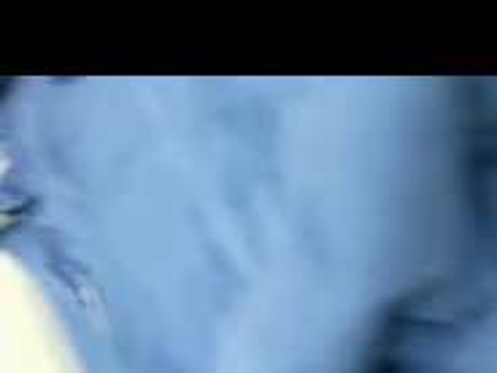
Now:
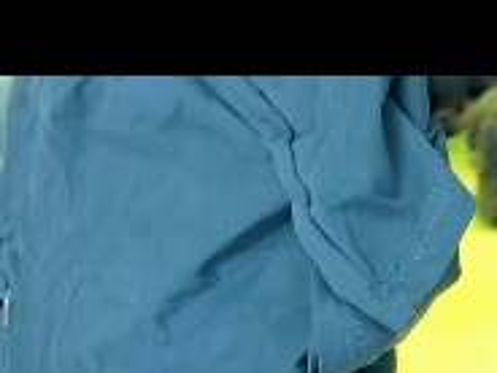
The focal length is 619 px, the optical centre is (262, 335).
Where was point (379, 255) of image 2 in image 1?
out of view
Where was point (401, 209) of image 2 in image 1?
out of view
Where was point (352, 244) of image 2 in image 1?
out of view
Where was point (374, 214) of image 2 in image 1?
out of view
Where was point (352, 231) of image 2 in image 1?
out of view
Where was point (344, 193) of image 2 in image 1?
out of view
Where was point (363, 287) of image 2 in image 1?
out of view
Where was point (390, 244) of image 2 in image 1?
out of view
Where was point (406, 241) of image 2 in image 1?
out of view
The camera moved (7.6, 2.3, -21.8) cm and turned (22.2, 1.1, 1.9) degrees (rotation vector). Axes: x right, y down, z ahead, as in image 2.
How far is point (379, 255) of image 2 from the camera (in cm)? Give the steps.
In image 1: out of view, so can't triangulate
Estimated depth: about 26.3 cm
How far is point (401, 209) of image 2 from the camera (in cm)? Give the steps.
In image 1: out of view, so can't triangulate
Estimated depth: about 26.8 cm
